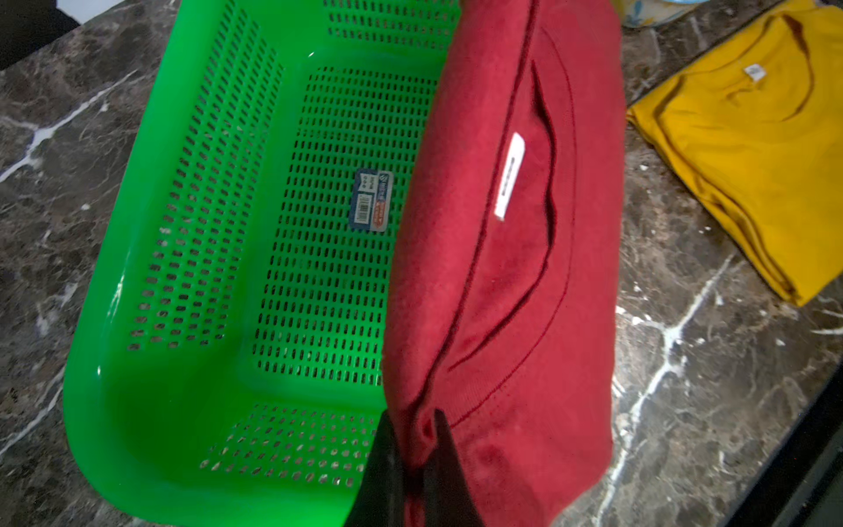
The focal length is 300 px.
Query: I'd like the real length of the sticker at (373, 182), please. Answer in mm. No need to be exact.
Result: 52 millimetres
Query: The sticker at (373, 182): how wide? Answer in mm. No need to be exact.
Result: 35 millimetres
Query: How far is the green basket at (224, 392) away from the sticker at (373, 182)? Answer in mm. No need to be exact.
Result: 192 millimetres
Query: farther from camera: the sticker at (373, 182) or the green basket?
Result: the sticker
